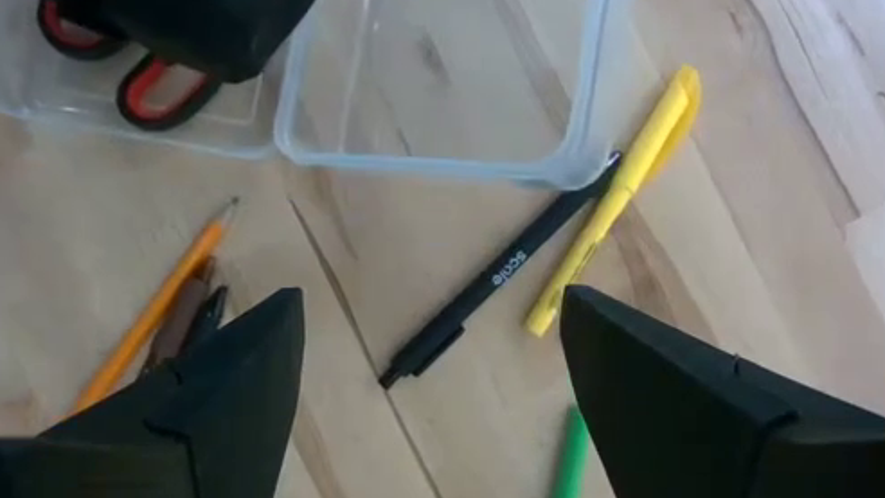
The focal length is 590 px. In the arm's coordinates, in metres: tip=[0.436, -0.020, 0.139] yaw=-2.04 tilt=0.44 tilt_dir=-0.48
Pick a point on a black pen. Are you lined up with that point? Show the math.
Black pen: pixel (443, 329)
Spot straight below the gripper: (413, 290)
Offset right in the image ≈ 0.013 m
Offset up in the image ≈ -0.016 m
Image right, in the arm's axes = (cos(yaw), sin(yaw)) = (cos(-2.04), sin(-2.04)) = (-0.452, -0.892)
Image up, in the arm's axes = (-sin(yaw), cos(yaw)) = (0.892, -0.452)
Move = offset right × image right + offset up × image up = 0.013 × (-0.452, -0.892) + (-0.016) × (0.892, -0.452) = (-0.020, -0.004) m
Target = tip + move = (0.436, -0.020) + (-0.020, -0.004) = (0.416, -0.024) m
Distance to move = √((-0.020)² + (-0.004)²) = 0.02040 m
Lined up (within 0.02 m)? 0.02040 ≥ 0.02, so no
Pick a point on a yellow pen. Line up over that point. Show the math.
Yellow pen: pixel (664, 132)
Spot straight below the gripper: (413, 290)
Offset right in the image ≈ 0.111 m
Offset up in the image ≈ 0.070 m
Image right, in the arm's axes = (cos(yaw), sin(yaw)) = (cos(-2.04), sin(-2.04)) = (-0.452, -0.892)
Image up, in the arm's axes = (-sin(yaw), cos(yaw)) = (0.892, -0.452)
Move = offset right × image right + offset up × image up = 0.111 × (-0.452, -0.892) + 0.070 × (0.892, -0.452) = (0.012, -0.131) m
Target = tip + move = (0.436, -0.020) + (0.012, -0.131) = (0.448, -0.151) m
Distance to move = √(0.012² + (-0.131)²) = 0.132 m
Lined up before moving (within 0.02 m)? 0.132 ≥ 0.02, so no
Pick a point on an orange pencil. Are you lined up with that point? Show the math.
Orange pencil: pixel (108, 374)
Spot straight below the gripper: (413, 290)
Offset right in the image ≈ -0.128 m
Offset up in the image ≈ -0.035 m
Image right, in the arm's axes = (cos(yaw), sin(yaw)) = (cos(-2.04), sin(-2.04)) = (-0.452, -0.892)
Image up, in the arm's axes = (-sin(yaw), cos(yaw)) = (0.892, -0.452)
Move = offset right × image right + offset up × image up = -0.128 × (-0.452, -0.892) + (-0.035) × (0.892, -0.452) = (0.027, 0.130) m
Target = tip + move = (0.436, -0.020) + (0.027, 0.130) = (0.463, 0.110) m
Distance to move = √(0.027² + 0.130²) = 0.133 m
Lined up (within 0.02 m)? 0.133 ≥ 0.02, so no
